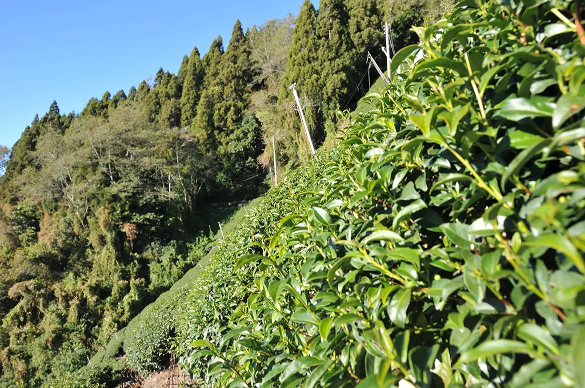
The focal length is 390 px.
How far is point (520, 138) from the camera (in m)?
0.398
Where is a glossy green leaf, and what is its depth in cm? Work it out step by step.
Position in the image: (493, 350)
Edges: (455, 363), (529, 345)
Apparent size = √((529 − 455)² + (363 − 345)²) = 76 px
Real size ≈ 7.3 cm
Distance = focal length × real size ÷ apparent size = 390 × 7.3 ÷ 76 = 37.5 cm
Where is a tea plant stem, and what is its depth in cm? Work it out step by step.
Position in the image: (525, 276)
Edges: (495, 235), (563, 319)
Apparent size = √((563 − 495)² + (319 − 235)²) = 108 px
Real size ≈ 10.6 cm
Distance = focal length × real size ÷ apparent size = 390 × 10.6 ÷ 108 = 38.3 cm
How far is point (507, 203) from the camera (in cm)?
39.2
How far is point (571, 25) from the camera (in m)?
0.393
